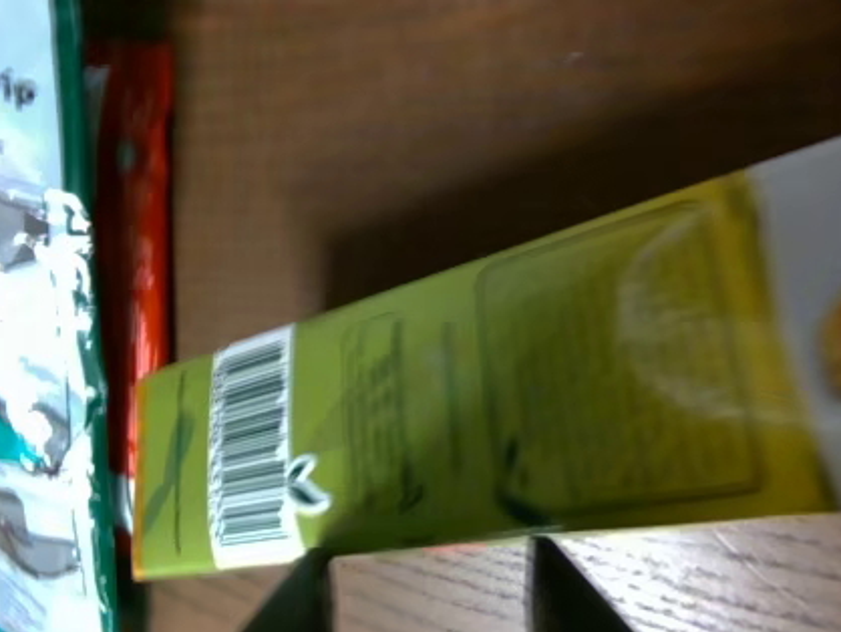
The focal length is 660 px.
Measured in the wrist cam image, the package @ (697, 363)'s vertical distance from the end effector's aim line is four centimetres up.
With respect to the gripper tips, the lateral displacement of the barcode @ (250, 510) is three centimetres left.
I need to move sideways to line up with the package @ (697, 363), and the move is four centimetres right.
